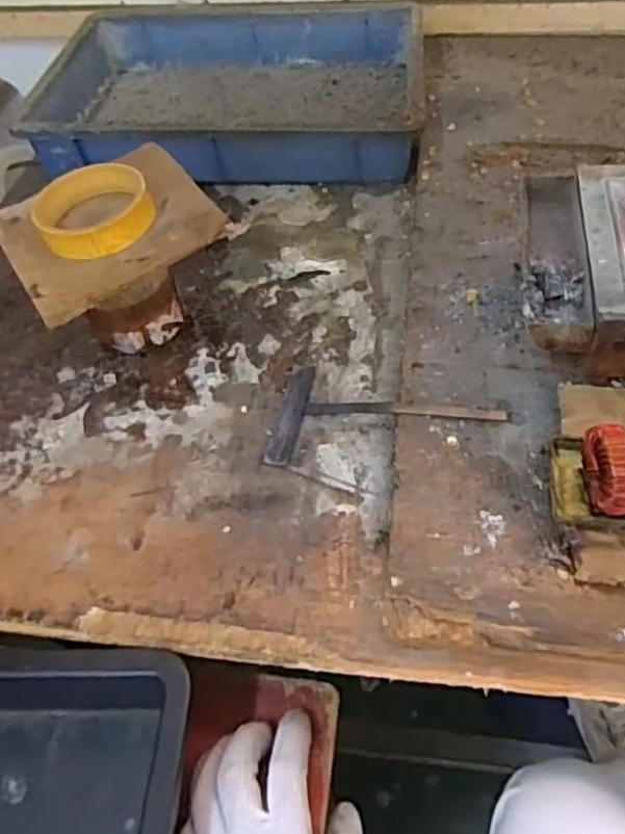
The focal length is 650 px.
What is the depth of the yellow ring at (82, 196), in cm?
51.1
